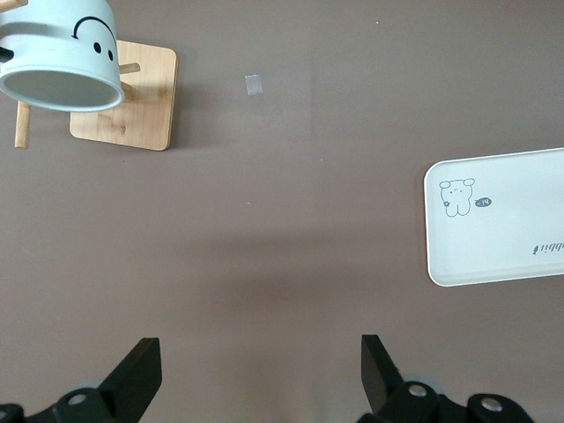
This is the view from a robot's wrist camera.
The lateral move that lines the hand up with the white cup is seventeen centimetres to the left.
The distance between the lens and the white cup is twenty-seven centimetres.
